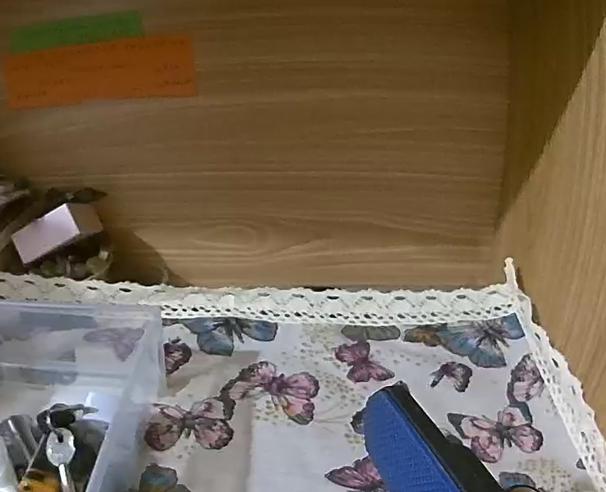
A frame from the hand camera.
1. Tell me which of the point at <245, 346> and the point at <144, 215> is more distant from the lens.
The point at <144, 215>
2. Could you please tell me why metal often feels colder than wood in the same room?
Metal conducts heat away from your skin faster than wood does, so it feels colder even at the same temperature.
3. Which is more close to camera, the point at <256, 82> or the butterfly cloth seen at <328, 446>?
The butterfly cloth seen at <328, 446>
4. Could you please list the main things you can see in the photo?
I can see a patterned cloth with a lacy trim, a see-through container holding keys and other small items, a blue and black object, two paper notes, and wooden panels.
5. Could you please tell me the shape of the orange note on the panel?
A wide rectangle
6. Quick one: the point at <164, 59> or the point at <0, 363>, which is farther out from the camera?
The point at <164, 59>
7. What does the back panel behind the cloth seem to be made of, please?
Wood or wood-effect board
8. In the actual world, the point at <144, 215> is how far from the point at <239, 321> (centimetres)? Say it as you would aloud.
Sixteen centimetres
